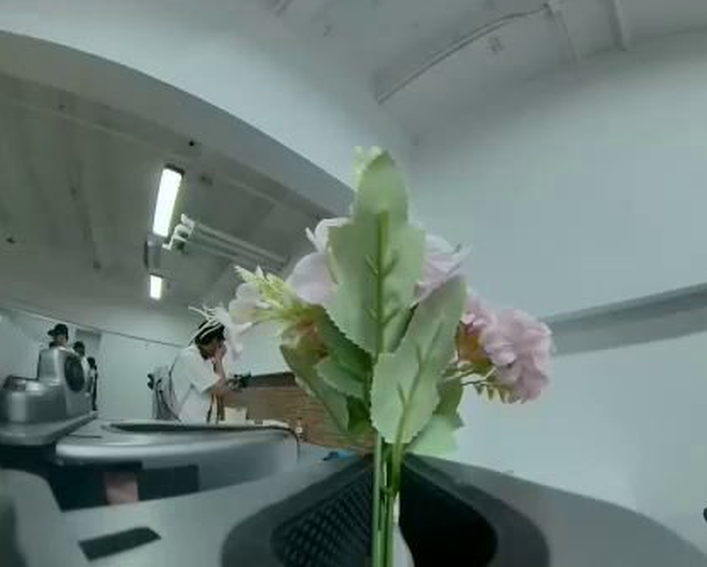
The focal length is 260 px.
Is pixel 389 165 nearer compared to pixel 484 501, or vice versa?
pixel 484 501

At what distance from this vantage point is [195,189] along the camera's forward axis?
226.3cm

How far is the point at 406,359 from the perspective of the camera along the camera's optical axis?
9.5cm

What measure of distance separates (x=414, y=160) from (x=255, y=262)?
206.5cm

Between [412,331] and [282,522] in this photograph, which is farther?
[412,331]

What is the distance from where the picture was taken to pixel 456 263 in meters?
0.105

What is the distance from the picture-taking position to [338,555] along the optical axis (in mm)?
58

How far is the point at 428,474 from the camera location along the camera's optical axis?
0.070 metres

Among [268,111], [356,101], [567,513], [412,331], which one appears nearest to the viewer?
[567,513]

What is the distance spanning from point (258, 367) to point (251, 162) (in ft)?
8.167

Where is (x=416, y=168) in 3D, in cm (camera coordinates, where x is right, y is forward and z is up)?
(42.9, 178.5, 83.8)

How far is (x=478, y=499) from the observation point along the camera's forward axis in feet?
0.169

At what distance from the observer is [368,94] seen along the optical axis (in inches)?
66.42

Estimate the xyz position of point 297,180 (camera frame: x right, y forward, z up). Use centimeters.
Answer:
(-27.7, 125.4, 50.3)

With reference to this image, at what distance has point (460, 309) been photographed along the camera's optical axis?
98 millimetres

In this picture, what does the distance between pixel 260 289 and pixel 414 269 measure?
7.5 cm

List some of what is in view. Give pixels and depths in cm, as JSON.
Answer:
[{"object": "flowers", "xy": [392, 308], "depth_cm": 10.1}]

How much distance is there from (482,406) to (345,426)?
105.5 centimetres
